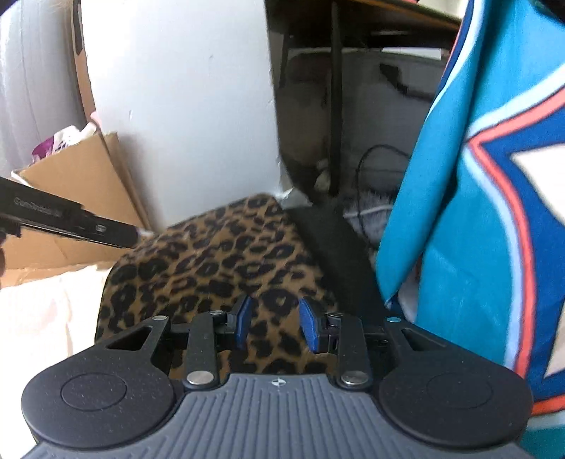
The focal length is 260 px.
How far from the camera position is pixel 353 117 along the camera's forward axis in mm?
454

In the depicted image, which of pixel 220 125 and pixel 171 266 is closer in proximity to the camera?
pixel 171 266

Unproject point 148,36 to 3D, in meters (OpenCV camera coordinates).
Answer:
(-0.159, -0.242, 0.215)

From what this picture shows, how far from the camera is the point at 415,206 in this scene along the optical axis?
181 millimetres

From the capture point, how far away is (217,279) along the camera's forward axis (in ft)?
0.700

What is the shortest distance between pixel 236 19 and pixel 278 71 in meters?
0.248

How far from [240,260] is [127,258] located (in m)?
0.127

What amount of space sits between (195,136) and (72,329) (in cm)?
30.8

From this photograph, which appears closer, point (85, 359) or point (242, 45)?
point (85, 359)

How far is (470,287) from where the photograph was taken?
13.4cm

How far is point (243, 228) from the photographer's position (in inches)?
10.71

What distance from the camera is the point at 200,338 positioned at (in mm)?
74

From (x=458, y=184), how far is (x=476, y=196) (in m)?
0.019

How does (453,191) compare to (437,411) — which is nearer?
(437,411)

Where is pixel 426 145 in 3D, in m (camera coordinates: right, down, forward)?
(0.100, -0.066, 0.156)

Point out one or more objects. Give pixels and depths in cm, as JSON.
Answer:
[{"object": "folded leopard-print garment", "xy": [212, 268], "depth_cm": 22.4}]

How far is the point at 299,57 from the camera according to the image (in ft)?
1.441

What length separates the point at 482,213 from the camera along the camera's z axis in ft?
0.396
